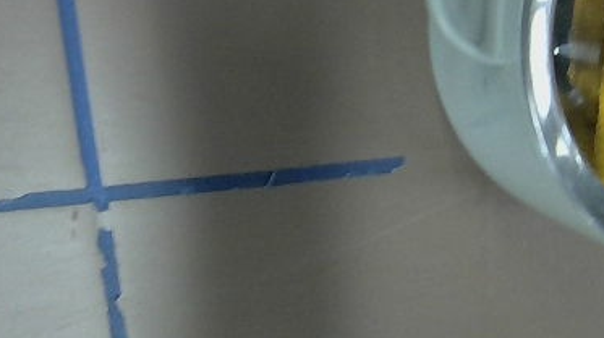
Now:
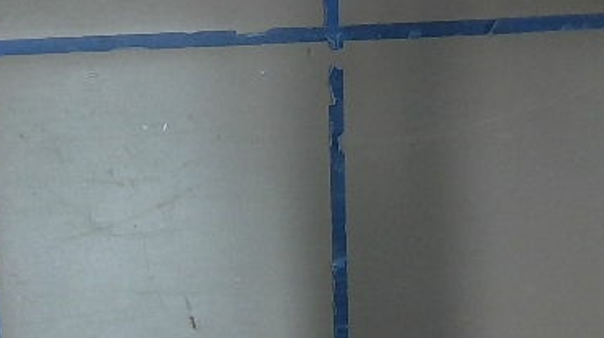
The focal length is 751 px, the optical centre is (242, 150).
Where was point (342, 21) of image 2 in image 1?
[105, 182]
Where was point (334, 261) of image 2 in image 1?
out of view
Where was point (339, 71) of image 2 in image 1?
[108, 233]
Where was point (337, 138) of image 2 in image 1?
[115, 301]
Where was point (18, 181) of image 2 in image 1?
out of view
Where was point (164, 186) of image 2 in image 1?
out of view
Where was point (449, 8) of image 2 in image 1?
[222, 161]
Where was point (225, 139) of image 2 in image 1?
out of view
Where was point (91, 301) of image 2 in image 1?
out of view
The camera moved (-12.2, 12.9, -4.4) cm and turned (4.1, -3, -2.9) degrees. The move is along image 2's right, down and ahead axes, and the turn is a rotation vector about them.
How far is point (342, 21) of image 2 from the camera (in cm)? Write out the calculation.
Same point in image 1: (105, 182)
Lens distortion: small
Corrected for the turn = (105, 182) rotated by (-4.1, 3, 2.9) degrees = (142, 230)
Shift in y = 230 - 21 = 209 px
Pixels from centre = 230 - 150 = 80 px
Depth = (focal length * move down - pixels from centre * move ahead) / shift = (751 * 12.9 - 80 * (-4.4)) / 209 = (9687.9 - (-352)) / 209 = 10039.9 / 209 = 48.0 cm
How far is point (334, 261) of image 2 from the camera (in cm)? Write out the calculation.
Same point in image 1: out of view, so can't triangulate
Depth by eye: about 51.1 cm
